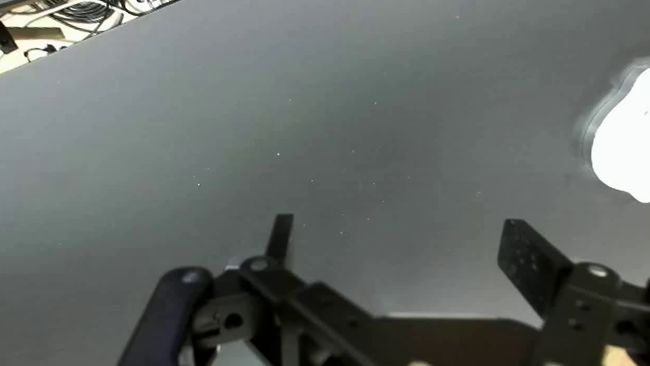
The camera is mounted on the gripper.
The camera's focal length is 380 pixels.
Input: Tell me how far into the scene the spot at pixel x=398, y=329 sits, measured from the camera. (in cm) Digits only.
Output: 8.3
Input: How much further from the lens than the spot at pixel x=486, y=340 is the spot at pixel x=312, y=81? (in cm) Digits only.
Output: 39.3
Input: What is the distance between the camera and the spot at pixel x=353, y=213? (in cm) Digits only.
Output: 56.0
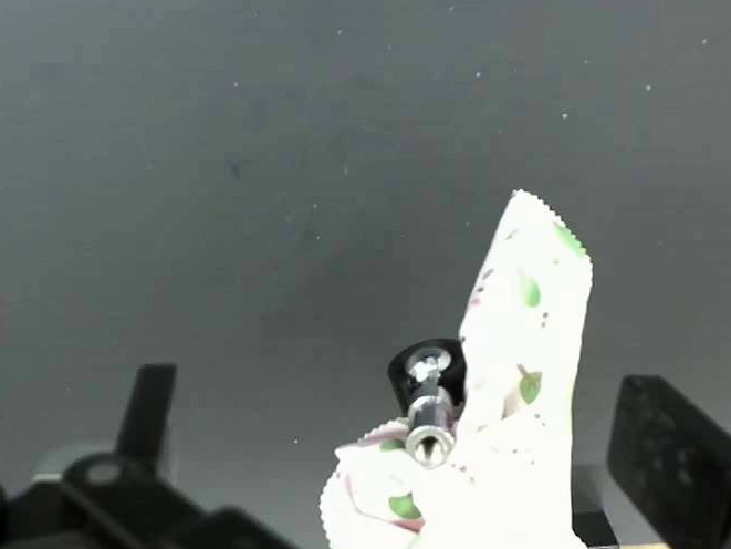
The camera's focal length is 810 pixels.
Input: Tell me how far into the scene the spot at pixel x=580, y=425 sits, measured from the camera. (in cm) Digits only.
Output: 59.5
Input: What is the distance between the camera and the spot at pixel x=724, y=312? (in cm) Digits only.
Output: 56.0
